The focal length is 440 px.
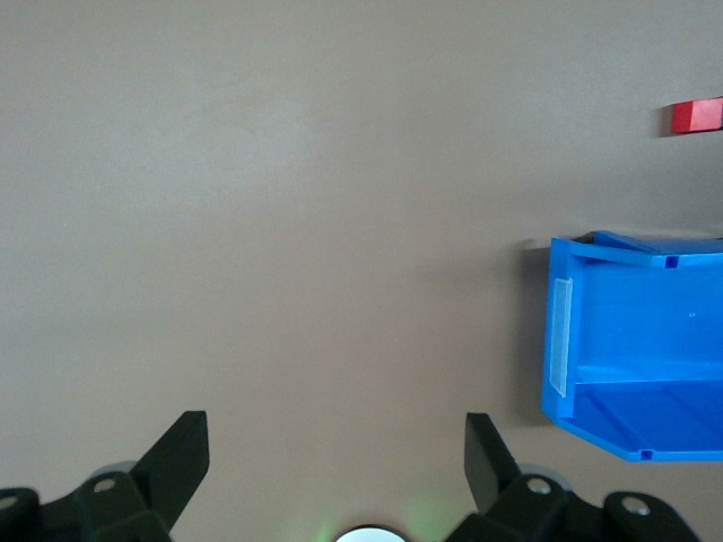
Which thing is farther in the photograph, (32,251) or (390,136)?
(32,251)

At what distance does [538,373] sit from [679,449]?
177 mm

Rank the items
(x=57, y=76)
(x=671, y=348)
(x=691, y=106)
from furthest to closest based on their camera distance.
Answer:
(x=671, y=348) > (x=57, y=76) > (x=691, y=106)

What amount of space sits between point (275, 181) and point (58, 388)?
1.530 feet

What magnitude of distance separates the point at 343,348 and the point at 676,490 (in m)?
0.54

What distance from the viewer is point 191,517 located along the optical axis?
703mm

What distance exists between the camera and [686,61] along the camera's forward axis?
0.51 meters

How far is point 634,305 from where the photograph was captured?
0.59 metres

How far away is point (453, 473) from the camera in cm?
65.8

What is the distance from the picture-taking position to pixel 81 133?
56.8 cm

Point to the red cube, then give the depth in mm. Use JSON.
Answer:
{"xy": [696, 115], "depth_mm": 489}

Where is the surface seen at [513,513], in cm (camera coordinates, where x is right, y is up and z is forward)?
(3.2, -5.2, 9.5)

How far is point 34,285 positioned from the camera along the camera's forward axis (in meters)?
0.62

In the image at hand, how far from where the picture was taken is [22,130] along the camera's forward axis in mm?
571

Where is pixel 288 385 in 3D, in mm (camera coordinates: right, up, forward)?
(-111, -160, 637)

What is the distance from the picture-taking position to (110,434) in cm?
67.3

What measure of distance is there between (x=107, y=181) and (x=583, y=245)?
60.5cm

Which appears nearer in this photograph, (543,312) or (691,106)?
(691,106)
